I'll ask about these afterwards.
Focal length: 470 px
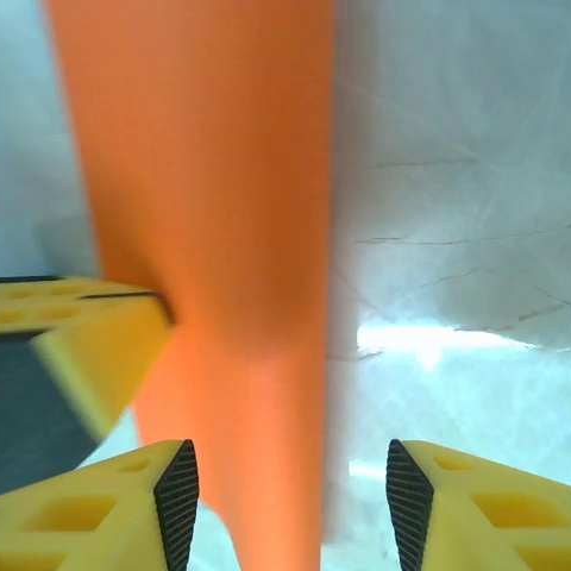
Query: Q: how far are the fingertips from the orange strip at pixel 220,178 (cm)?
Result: 7.0
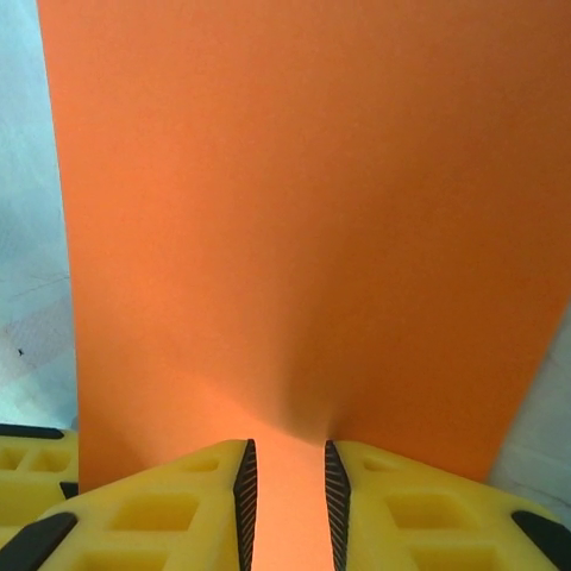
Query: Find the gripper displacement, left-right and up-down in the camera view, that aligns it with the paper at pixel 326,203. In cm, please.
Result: right by 0.5, up by 5.3
